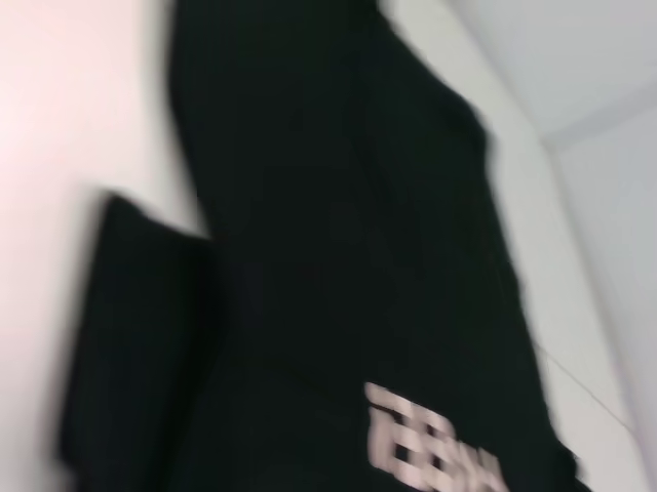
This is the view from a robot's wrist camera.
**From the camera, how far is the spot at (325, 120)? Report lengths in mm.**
It's 425 millimetres away.

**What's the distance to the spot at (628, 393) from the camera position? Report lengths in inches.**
Maybe 37.4 inches.

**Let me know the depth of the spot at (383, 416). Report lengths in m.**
It's about 0.354 metres away.

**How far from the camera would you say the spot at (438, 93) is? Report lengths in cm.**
About 67.5 centimetres from the camera.

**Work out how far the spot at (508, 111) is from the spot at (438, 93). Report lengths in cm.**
I'd say 32.3 centimetres.

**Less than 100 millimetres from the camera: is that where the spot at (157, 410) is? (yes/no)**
no

